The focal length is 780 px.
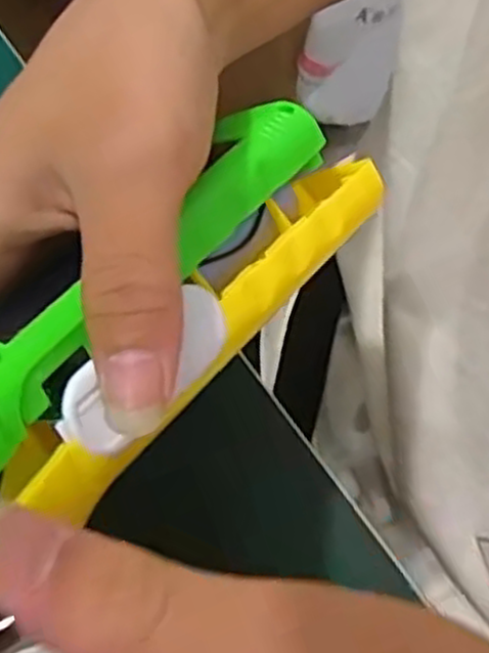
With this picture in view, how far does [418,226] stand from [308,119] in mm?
70

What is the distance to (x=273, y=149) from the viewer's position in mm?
215

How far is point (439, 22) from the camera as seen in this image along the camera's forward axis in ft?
0.825

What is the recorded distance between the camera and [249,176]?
20.9 centimetres

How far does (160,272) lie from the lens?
6.39 inches

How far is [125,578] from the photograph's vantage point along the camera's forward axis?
0.420ft

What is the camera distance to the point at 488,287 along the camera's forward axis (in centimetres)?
28.4

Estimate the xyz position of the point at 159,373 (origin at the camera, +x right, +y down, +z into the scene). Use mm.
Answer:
(-18, 9, 160)

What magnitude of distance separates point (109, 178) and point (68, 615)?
0.279 ft

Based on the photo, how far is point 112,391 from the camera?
6.20 inches

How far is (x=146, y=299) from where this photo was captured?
16.1cm

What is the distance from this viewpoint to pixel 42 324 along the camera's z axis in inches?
6.53

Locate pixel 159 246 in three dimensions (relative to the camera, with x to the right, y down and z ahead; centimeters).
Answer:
(-1.8, -1.7, 16.3)

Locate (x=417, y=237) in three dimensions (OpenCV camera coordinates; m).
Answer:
(0.059, -0.032, 0.279)
